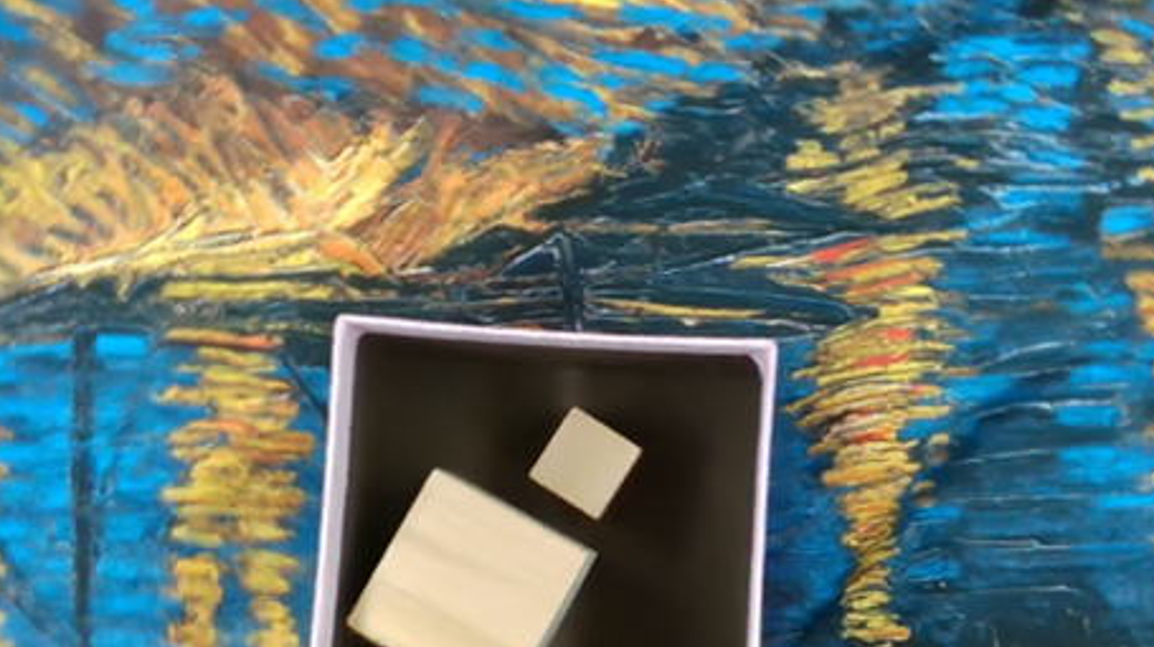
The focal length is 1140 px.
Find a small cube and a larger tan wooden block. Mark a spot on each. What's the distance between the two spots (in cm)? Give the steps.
Small cube: pixel (587, 460), depth ≈ 41.8 cm
Larger tan wooden block: pixel (480, 572), depth ≈ 38.9 cm
Offset in the image plane ≈ 5.1 cm
Depth offset = 41.8 - 38.9 = 2.9 cm
Distance = √(offset in the image plane² + depth offset²) = √(5.1² + 2.9²) = 5.9 cm
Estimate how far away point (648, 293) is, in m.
0.452
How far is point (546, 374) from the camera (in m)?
0.441
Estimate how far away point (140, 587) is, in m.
0.447
